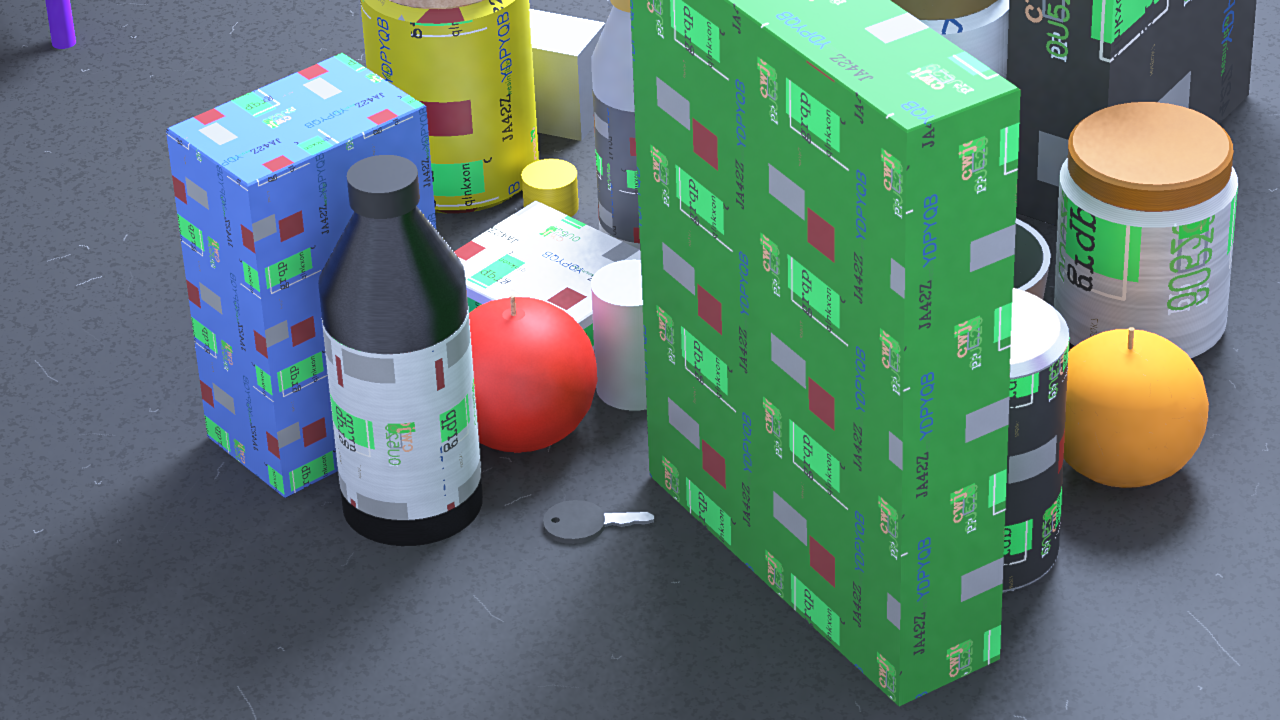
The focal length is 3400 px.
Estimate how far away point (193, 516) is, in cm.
153.4
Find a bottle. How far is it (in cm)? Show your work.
Location: (399, 365)
Edge pixels: (326, 357), (470, 343)
Size in the image = √((470 - 326)² + (357 - 343)²) = 145 px
Physical size ≈ 6.2 cm
Distance from the camera = focal length · physical size / size in the image = 3400 · 6.2 / 145 = 145.4 cm
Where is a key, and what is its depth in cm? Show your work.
Location: (585, 521)
Edge pixels: (543, 522), (652, 522)
Size in the image = 652 - 543 = 109 px
Physical size ≈ 4.9 cm
Distance from the camera = focal length · physical size / size in the image = 3400 · 4.9 / 109 = 152.8 cm
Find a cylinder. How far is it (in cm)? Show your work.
Location: (551, 185)
Edge pixels: (523, 188), (577, 188)
Size in the image = 577 - 523 = 54 px
Physical size ≈ 2.7 cm
Distance from the camera = focal length · physical size / size in the image = 3400 · 2.7 / 54 = 170.0 cm
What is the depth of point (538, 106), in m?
1.781
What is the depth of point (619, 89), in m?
1.627
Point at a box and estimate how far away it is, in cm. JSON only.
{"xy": [278, 250], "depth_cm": 147.2}
